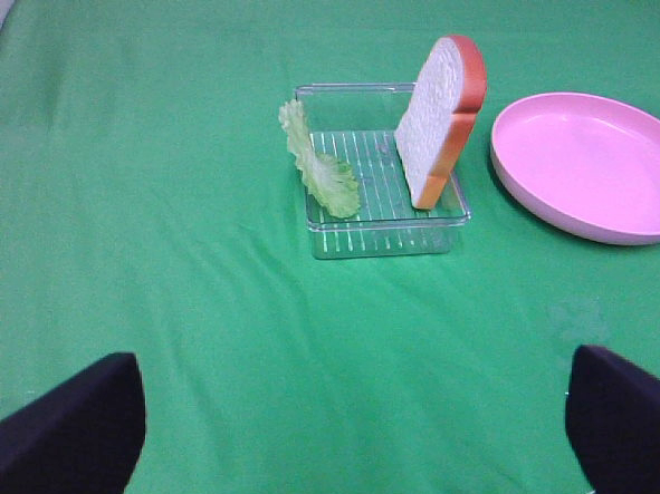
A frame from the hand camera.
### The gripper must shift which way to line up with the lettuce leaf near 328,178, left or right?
left

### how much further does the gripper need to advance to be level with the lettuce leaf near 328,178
39.5 cm

